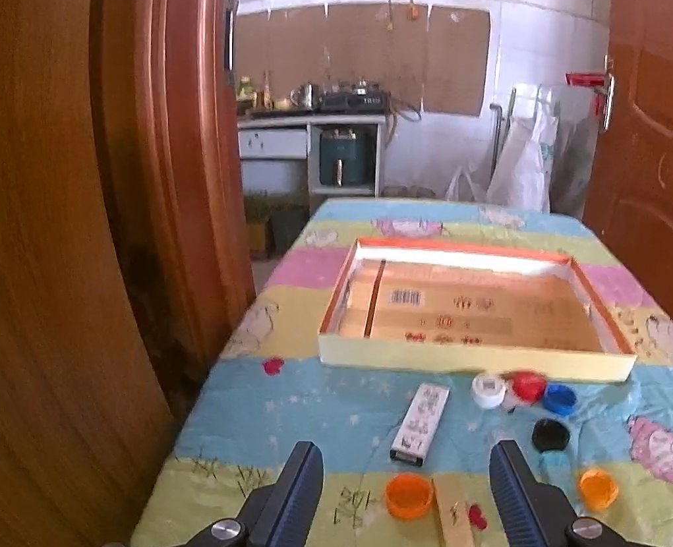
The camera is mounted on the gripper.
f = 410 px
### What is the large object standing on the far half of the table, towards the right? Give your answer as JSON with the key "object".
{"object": "shallow open box with an orange rim"}

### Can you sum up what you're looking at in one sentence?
A gripper is over a table with a colourful patterned cover, holding a shallow open box, several coloured caps and a couple of narrow items, with a kitchen area behind it.

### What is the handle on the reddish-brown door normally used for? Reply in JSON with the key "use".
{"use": "opening and closing the door"}

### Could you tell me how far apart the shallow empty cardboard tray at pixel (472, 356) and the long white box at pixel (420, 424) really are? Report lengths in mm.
83

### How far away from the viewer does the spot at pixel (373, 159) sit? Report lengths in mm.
1919

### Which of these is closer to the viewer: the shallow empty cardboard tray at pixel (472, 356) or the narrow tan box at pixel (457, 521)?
narrow tan box

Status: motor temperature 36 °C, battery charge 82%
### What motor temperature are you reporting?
36 °C

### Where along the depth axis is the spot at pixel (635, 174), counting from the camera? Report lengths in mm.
834

